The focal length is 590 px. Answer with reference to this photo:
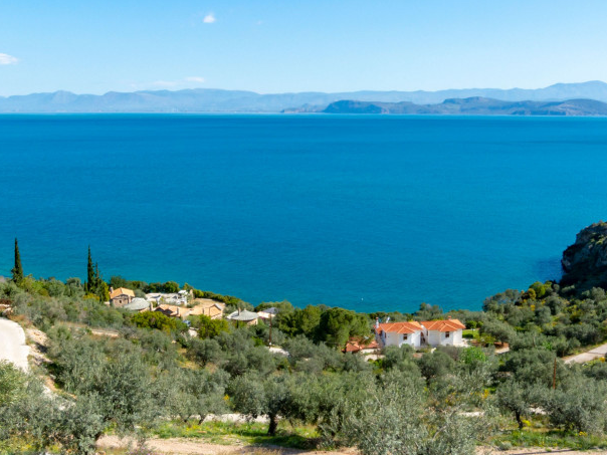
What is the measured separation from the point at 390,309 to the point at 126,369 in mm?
47844

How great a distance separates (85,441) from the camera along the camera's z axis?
18.4 meters

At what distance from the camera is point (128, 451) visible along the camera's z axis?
20.8 meters

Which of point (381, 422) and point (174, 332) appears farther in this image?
point (174, 332)

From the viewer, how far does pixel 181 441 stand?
23.2 metres

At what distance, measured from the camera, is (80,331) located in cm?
4085

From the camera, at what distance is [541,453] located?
70.2 feet

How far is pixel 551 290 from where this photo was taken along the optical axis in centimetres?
6487

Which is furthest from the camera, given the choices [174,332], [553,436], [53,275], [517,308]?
[53,275]

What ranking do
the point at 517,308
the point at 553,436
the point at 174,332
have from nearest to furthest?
the point at 553,436
the point at 174,332
the point at 517,308

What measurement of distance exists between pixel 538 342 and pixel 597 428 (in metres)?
19.5

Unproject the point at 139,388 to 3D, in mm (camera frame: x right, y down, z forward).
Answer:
(-5344, 5417, 20350)

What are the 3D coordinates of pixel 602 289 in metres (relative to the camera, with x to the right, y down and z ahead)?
(30.66, 6.45, 57.51)

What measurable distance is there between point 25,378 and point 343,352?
88.9ft

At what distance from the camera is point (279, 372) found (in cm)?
3423

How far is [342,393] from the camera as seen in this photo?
23.7 m

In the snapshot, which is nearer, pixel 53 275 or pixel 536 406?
pixel 536 406

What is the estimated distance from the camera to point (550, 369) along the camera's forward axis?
31.1 meters

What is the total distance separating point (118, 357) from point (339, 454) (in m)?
13.7

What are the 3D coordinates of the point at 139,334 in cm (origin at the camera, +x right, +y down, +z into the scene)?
(-1121, 763, 4270)

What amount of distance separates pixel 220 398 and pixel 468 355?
1674cm

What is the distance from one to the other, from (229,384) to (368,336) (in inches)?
779

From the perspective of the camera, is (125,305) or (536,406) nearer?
(536,406)
